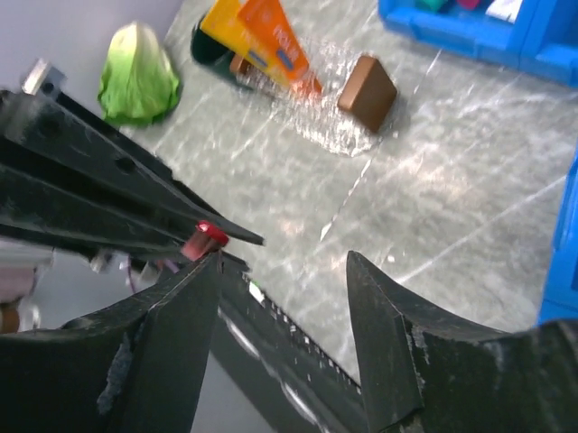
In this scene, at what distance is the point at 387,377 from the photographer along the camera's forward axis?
3.20 inches

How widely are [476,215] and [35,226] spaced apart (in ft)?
1.17

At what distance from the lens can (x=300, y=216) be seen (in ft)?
1.51

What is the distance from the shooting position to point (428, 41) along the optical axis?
14.85 inches

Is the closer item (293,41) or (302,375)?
(293,41)

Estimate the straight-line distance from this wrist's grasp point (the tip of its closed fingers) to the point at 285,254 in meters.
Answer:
0.32

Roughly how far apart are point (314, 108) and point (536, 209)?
0.922 ft

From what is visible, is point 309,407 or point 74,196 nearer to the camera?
point 74,196

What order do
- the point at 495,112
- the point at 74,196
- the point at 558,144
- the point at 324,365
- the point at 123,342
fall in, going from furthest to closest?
the point at 324,365, the point at 495,112, the point at 558,144, the point at 74,196, the point at 123,342

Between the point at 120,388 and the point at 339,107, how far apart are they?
0.34 metres

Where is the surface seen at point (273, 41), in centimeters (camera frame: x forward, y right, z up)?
(36.2, -2.3, 17.8)

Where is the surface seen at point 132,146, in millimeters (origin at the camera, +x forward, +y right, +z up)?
(200, -93, 39)

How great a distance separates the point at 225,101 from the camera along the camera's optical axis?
563 mm

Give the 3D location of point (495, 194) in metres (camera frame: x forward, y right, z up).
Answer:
(0.348, 0.197, 0.020)

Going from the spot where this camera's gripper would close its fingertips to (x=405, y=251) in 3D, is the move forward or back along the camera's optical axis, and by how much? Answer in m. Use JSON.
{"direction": "forward", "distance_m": 0.235}

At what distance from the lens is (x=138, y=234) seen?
17.2 centimetres

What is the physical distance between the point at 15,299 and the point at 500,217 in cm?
92.9

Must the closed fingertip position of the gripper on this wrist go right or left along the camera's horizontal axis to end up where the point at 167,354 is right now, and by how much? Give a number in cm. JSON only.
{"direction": "left", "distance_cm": 2.6}

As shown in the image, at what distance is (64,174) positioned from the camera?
0.511 feet

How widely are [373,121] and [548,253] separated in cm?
21.5

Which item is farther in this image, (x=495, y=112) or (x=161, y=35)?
(x=161, y=35)

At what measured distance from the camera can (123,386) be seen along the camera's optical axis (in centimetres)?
6.6

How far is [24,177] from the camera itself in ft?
0.47

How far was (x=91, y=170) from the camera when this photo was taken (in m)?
0.16

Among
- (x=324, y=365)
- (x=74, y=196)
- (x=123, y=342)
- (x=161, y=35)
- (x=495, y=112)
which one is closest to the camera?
(x=123, y=342)

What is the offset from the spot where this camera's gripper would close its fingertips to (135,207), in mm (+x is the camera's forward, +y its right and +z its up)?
(25, -74, 22)

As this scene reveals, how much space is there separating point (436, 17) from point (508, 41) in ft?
0.24
